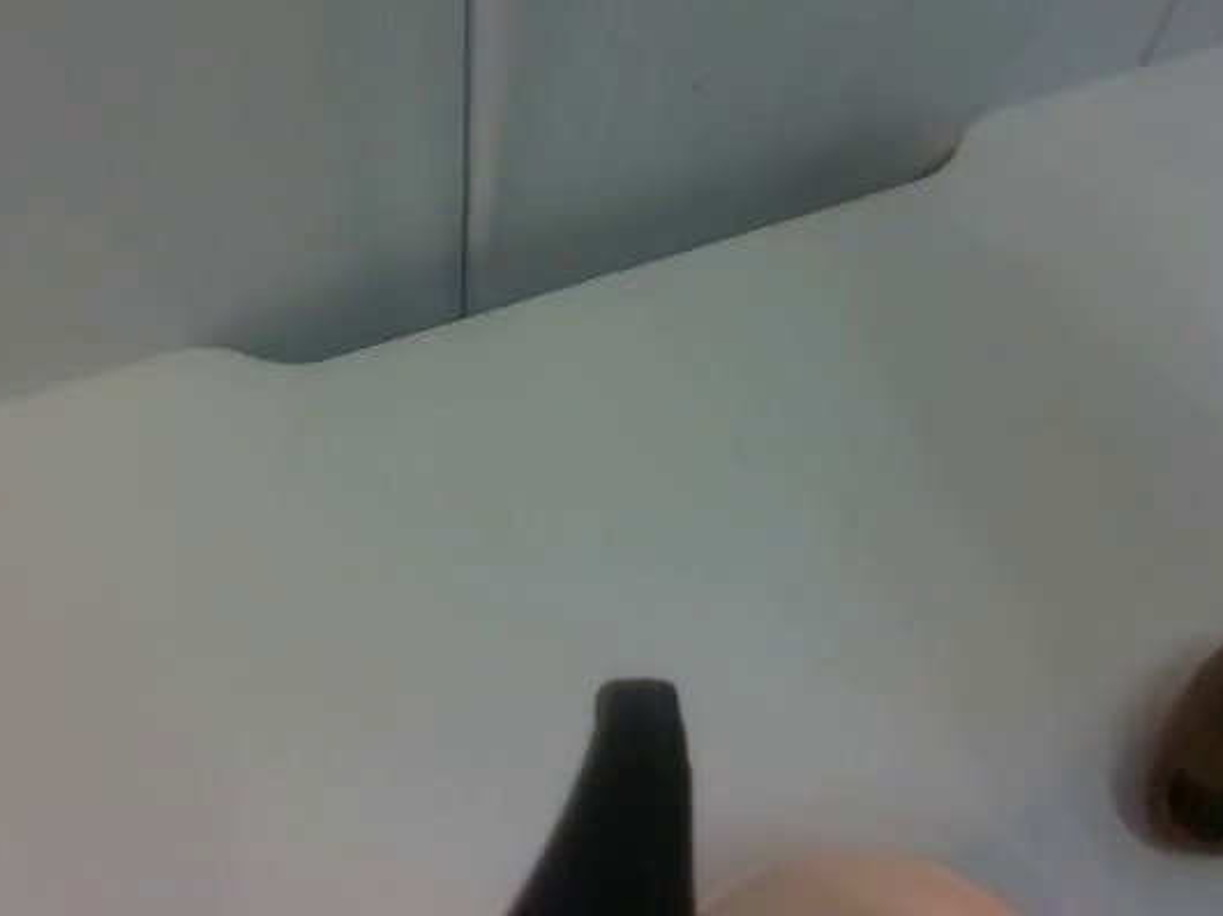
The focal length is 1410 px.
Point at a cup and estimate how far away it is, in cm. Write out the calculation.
Location: (1214, 751)
Edges: (1210, 656), (1210, 852)
Size in pixels = 852 - 656 = 196 px
True size ~ 7.7 cm
Distance from the camera = focal length * true size / size in pixels = 1410 * 7.7 / 196 = 55.4 cm
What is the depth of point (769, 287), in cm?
67.3
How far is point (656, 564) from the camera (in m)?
0.581
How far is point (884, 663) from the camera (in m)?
0.560
